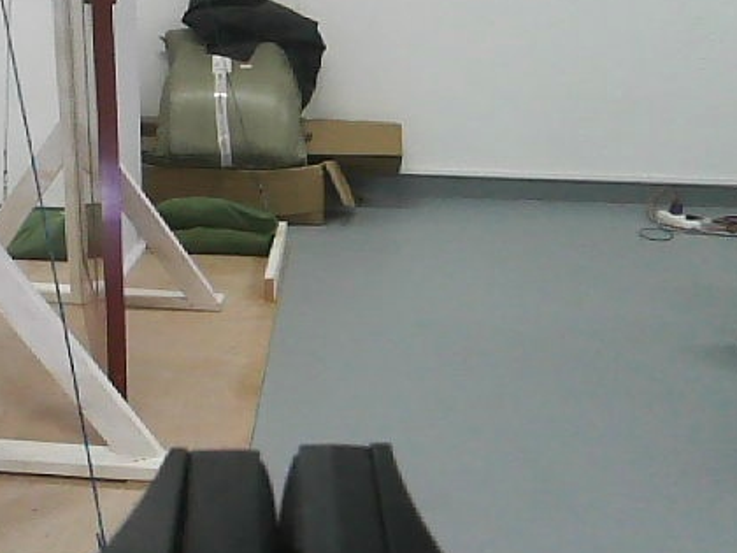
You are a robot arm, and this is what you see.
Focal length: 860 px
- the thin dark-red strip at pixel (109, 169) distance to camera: 161 cm
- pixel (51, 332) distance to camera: 164 cm
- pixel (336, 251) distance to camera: 325 cm
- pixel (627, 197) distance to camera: 416 cm
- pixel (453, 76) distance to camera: 394 cm
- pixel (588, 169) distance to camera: 412 cm
